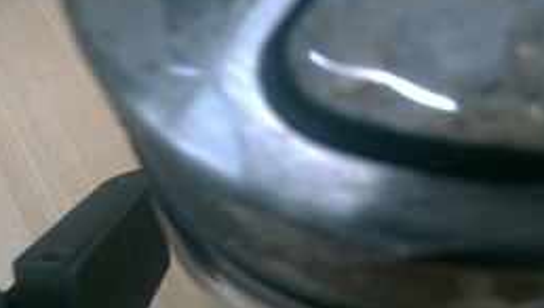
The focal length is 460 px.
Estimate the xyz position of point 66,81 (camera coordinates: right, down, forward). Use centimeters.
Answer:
(-7.0, -2.5, 16.1)

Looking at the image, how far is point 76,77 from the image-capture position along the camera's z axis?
0.162 meters

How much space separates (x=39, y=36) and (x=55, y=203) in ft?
0.230

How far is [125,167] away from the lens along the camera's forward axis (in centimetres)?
14.2

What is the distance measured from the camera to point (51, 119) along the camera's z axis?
15.3 centimetres

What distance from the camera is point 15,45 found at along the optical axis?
0.562 ft

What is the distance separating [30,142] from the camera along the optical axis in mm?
150

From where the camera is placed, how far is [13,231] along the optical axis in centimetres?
13.5

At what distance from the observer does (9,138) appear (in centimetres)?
15.1

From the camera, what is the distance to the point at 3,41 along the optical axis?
0.173m

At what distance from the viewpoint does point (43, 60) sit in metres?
0.166

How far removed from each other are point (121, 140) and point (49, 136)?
24 mm

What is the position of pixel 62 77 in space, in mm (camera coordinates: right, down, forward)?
(-72, -26, 162)

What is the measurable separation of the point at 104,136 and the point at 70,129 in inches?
0.46

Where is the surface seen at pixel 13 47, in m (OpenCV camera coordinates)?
(-0.092, -0.038, 0.171)
